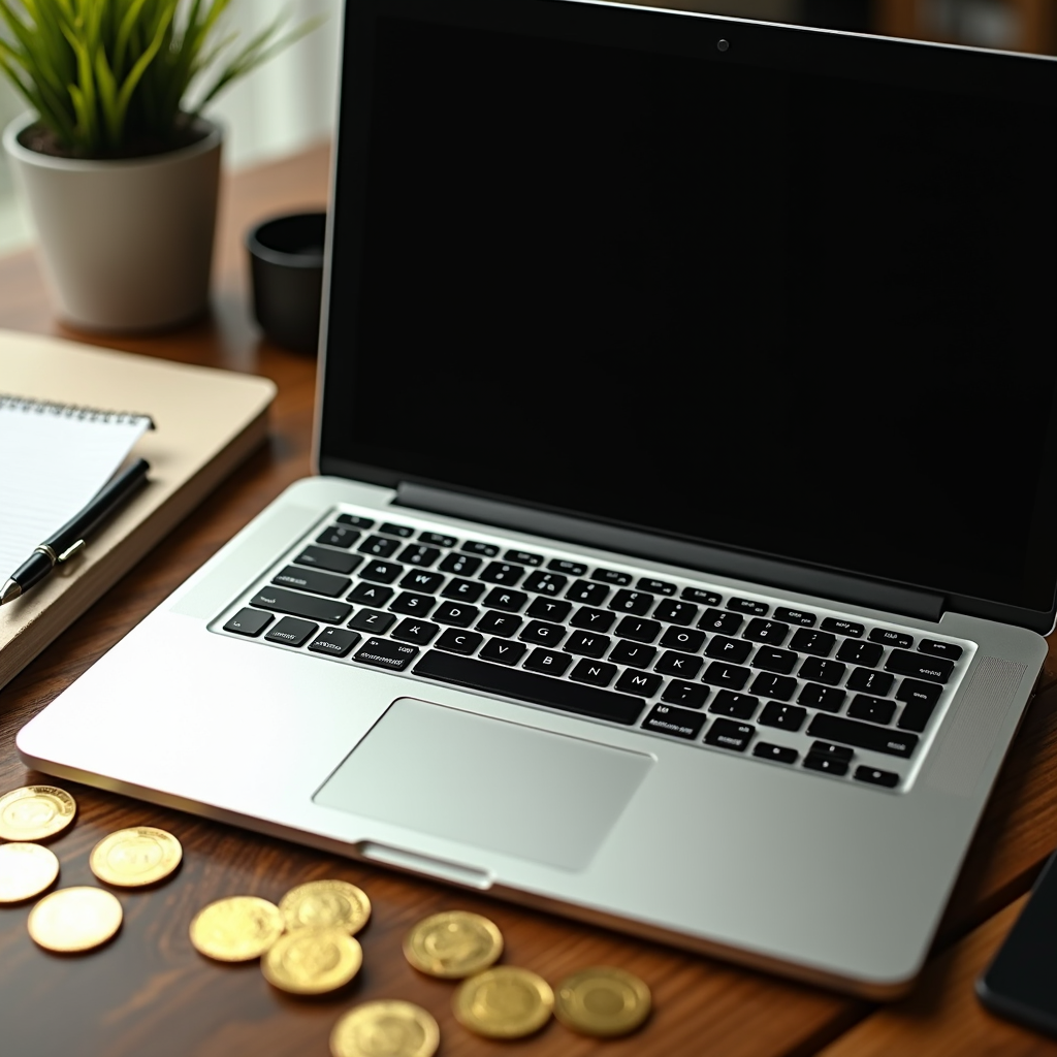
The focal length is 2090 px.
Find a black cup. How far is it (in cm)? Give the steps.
Pixel: (289, 278)
Opposite edges: (288, 216), (290, 348)
Size in the image = sqrt((290 - 288)^2 + (348 - 216)^2) = 132 px
Real size ≈ 6.6 cm
Distance from the camera = focal length * real size / size in the image = 2090 * 6.6 / 132 = 104.5 cm
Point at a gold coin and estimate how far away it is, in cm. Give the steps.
Pixel: (312, 961)
Opposite edges: (261, 969), (362, 952)
Size in the image = sqrt((362 - 261)^2 + (969 - 952)^2) = 102 px
Real size ≈ 3.3 cm
Distance from the camera = focal length * real size / size in the image = 2090 * 3.3 / 102 = 67.6 cm
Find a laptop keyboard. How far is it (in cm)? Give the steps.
Pixel: (609, 645)
Opposite edges: (265, 581), (936, 713)
Size in the image = sqrt((936 - 265)^2 + (713 - 581)^2) = 684 px
Real size ≈ 25.7 cm
Distance from the camera = focal length * real size / size in the image = 2090 * 25.7 / 684 = 78.5 cm
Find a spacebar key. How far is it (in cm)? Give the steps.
Pixel: (531, 689)
Opposite edges: (419, 663), (641, 713)
Size in the image = sqrt((641 - 419)^2 + (713 - 663)^2) = 228 px
Real size ≈ 8.3 cm
Distance from the camera = focal length * real size / size in the image = 2090 * 8.3 / 228 = 76.1 cm
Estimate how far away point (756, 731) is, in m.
0.739
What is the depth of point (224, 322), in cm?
109.9
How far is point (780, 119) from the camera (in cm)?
79.0
